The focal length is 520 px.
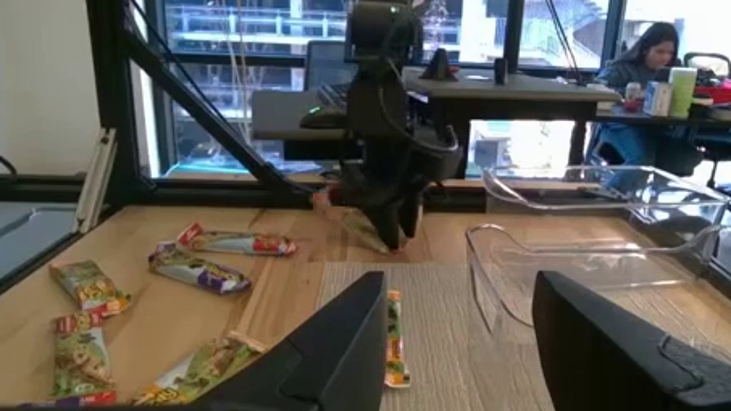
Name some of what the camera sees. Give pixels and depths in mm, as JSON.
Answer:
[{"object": "desk", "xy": [533, 94], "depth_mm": 1105}]

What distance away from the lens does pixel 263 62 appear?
341.9 centimetres

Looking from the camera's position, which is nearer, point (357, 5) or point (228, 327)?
point (228, 327)

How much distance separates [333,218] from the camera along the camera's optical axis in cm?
73.6

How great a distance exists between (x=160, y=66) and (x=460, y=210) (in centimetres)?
45.9

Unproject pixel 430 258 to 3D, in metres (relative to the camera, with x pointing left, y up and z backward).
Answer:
(-0.077, -0.062, -0.610)

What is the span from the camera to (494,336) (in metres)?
0.453

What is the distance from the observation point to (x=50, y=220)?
736 mm

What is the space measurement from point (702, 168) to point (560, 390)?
3.590m

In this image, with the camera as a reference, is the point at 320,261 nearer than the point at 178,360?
No

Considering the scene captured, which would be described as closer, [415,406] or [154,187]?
[415,406]

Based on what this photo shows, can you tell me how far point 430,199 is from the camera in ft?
2.568

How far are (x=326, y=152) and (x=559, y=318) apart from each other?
92.8cm

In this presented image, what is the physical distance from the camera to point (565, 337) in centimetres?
8.2

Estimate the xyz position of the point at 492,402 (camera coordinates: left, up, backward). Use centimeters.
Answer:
(-9.3, -14.3, -37.2)

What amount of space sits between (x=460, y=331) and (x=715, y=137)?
8.716 feet

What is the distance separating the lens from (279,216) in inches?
29.15

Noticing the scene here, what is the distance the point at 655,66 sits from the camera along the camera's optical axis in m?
2.570
